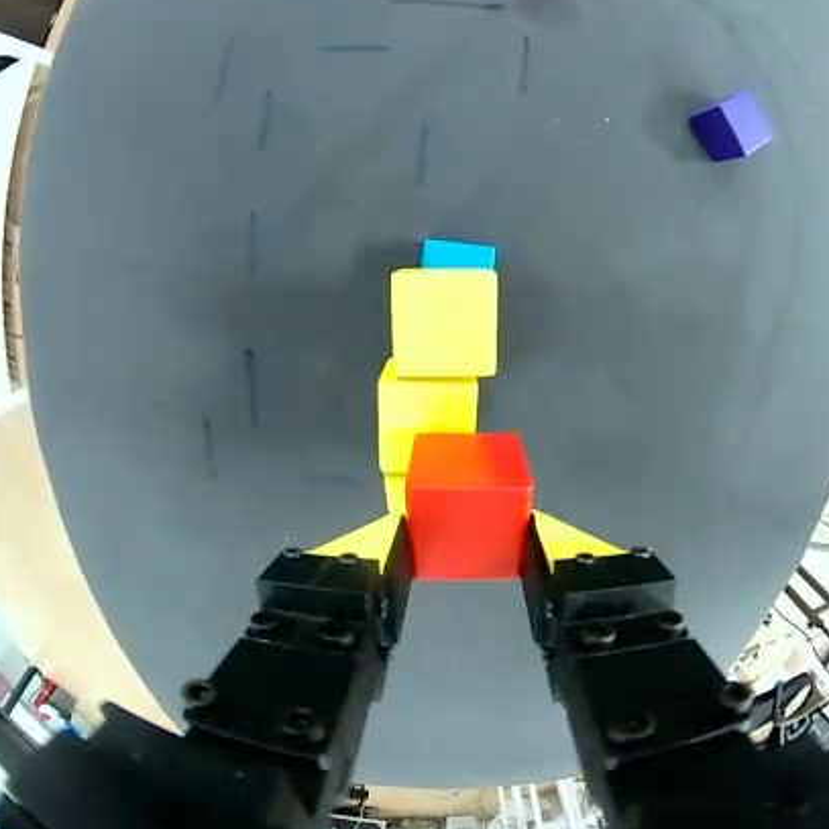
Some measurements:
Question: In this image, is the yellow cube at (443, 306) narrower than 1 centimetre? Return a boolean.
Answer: false

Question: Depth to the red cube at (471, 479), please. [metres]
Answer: roughly 0.102 metres

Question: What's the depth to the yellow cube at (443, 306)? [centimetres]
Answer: roughly 12.0 centimetres

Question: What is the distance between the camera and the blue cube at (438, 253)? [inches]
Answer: roughly 7.8 inches

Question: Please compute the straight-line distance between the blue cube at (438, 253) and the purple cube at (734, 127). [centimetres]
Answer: roughly 16.9 centimetres

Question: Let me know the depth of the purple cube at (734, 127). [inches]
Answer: roughly 6.5 inches

